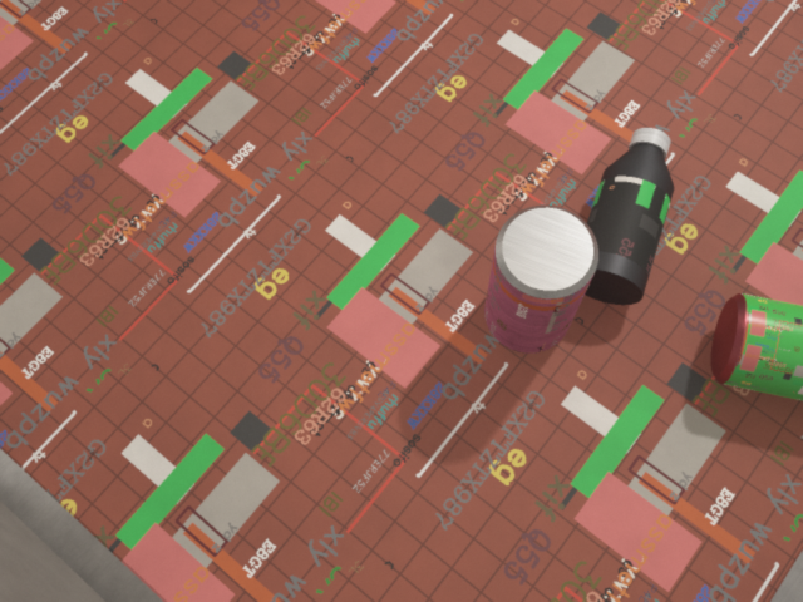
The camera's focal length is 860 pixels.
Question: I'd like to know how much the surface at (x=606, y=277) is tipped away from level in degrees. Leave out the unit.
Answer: 89

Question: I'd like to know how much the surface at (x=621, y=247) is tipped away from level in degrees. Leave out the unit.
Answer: 1

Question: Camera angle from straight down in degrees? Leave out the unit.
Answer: 21

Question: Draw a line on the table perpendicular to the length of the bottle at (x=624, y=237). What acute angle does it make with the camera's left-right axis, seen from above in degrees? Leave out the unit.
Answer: 25

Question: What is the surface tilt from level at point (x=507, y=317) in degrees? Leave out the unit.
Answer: 90

